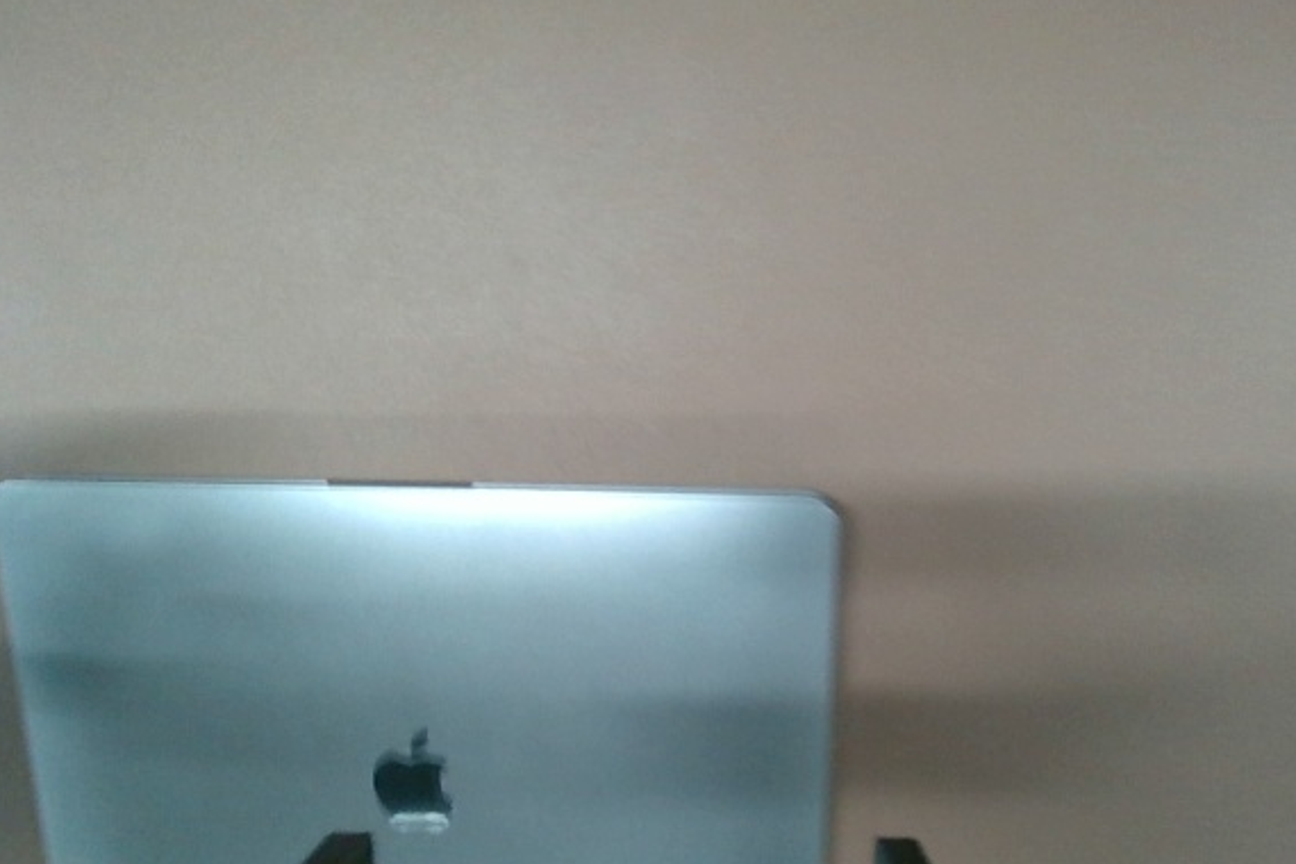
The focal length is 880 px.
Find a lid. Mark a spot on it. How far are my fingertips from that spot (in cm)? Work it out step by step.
Where the fingertips would meet: at (632, 860), depth ~ 16.4 cm
Lid: at (596, 676), depth ~ 31.6 cm
Forward = object depth - fingertip depth = 31.6 - 16.4 = 15.2 cm
Right of the fingertips ~ -2.3 cm
Down from the fingertips ~ -1.1 cm
Total distance = sqrt(forward**2 + right**2 + down**2) = sqrt(15.2**2 + (-2.3)**2 + (-1.1)**2) = 15.4 cm
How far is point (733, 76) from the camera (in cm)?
28.6
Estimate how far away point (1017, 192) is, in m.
0.285
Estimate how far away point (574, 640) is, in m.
0.314
